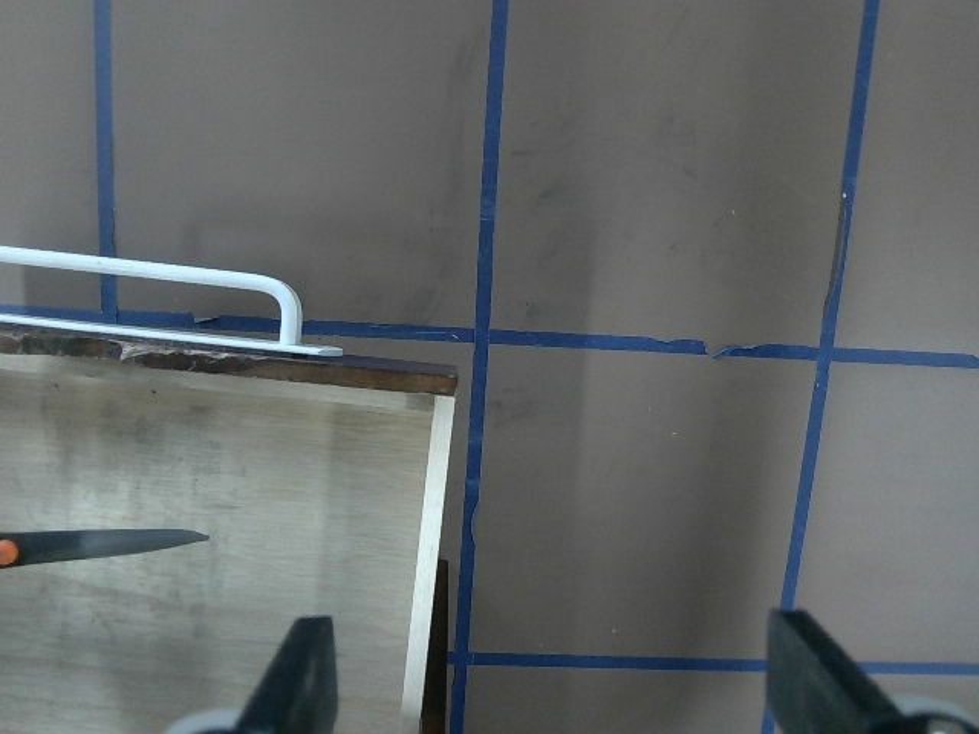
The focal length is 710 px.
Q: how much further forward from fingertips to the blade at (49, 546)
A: Close to 135 millimeters.
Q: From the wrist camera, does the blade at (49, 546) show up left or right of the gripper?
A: Left, as far as I can tell.
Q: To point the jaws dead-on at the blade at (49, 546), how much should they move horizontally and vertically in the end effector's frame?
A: The gripper should go 198 millimeters left and 29 millimeters down.
